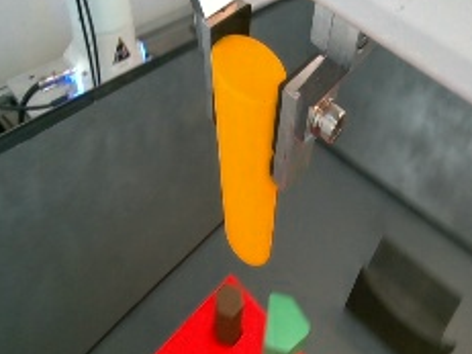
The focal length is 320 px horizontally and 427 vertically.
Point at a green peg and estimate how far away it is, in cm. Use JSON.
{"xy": [287, 328], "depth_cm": 28.0}
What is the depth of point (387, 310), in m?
0.41
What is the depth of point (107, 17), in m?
0.55
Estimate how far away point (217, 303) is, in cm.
34.7
